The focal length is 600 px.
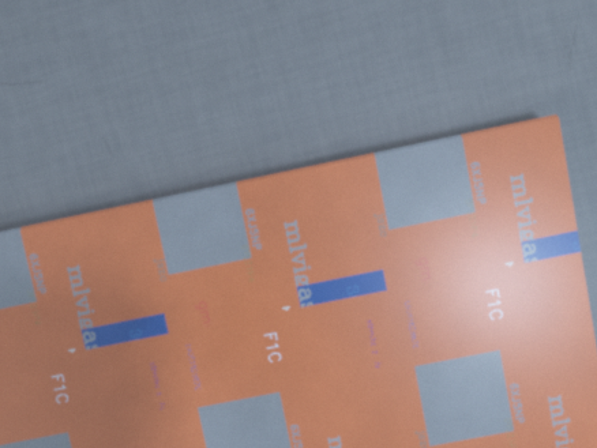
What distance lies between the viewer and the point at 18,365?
0.693 ft

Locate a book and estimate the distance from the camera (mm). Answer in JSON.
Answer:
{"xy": [288, 376], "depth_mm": 214}

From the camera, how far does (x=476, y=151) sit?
0.705ft

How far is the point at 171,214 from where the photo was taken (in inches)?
8.36

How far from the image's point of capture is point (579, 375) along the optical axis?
0.22 metres

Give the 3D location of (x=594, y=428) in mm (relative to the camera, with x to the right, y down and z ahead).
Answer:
(105, 73, 216)

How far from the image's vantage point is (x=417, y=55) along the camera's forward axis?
0.23 m

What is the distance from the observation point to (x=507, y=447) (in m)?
0.22

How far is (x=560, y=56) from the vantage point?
22.8 cm

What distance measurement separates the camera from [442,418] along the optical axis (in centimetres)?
21.5
